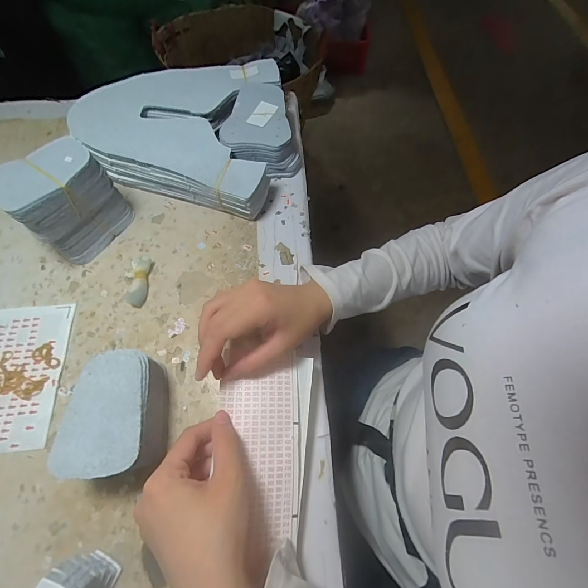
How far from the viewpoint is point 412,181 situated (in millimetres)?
1579

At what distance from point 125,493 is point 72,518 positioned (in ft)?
0.149

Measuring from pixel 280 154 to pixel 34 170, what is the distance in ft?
0.856

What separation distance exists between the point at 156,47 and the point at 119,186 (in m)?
1.196

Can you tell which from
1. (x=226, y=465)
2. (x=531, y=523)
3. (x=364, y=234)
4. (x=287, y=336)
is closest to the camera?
(x=531, y=523)

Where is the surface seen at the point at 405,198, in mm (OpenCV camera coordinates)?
(538, -465, 1552)

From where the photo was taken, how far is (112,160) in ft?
1.324

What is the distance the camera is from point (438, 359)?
0.239 meters

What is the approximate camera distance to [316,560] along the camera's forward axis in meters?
0.282

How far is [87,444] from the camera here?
0.855ft

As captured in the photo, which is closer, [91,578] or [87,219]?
[91,578]

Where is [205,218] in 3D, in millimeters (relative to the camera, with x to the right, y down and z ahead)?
(-114, -100, 421)

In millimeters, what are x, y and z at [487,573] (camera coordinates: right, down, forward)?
(100, 143, 179)

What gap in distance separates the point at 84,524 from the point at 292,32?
5.861 ft

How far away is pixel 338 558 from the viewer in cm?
28.3

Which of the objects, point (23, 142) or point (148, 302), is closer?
point (148, 302)

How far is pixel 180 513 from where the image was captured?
21.6cm

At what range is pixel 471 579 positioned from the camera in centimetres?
18.4

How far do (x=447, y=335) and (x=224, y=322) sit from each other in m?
0.169

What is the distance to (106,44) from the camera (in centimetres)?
128.3

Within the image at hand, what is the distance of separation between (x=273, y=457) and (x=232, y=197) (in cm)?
27.3

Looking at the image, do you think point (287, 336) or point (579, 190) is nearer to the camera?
point (579, 190)

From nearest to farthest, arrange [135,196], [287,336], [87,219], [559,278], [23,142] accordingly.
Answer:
[559,278]
[287,336]
[87,219]
[135,196]
[23,142]
